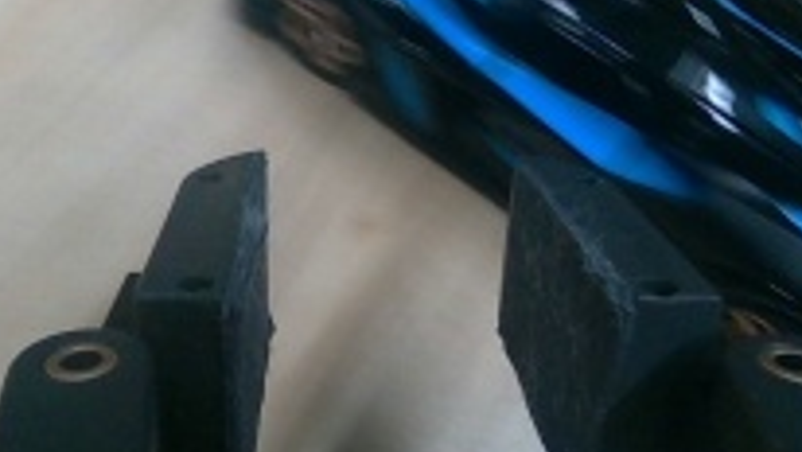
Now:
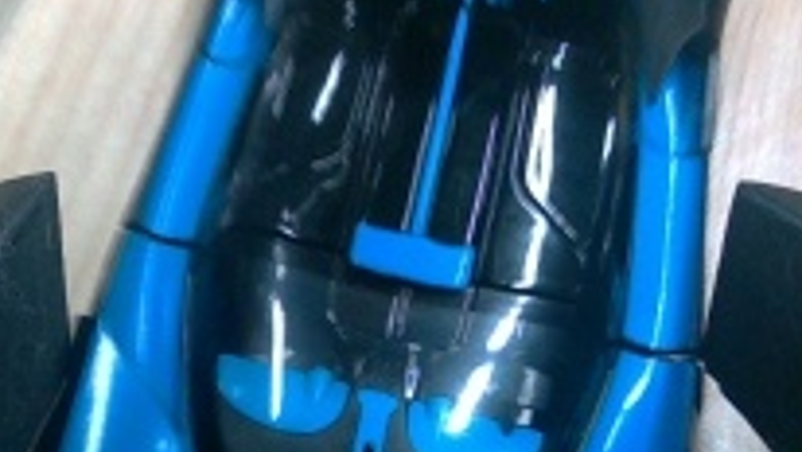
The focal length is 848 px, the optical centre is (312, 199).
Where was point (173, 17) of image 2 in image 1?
out of view
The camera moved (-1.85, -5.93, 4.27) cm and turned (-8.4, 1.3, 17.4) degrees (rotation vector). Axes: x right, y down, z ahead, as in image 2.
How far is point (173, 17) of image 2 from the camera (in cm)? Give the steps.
Match in image 1: out of view, so can't triangulate
Estimated depth ~ 13.4 cm
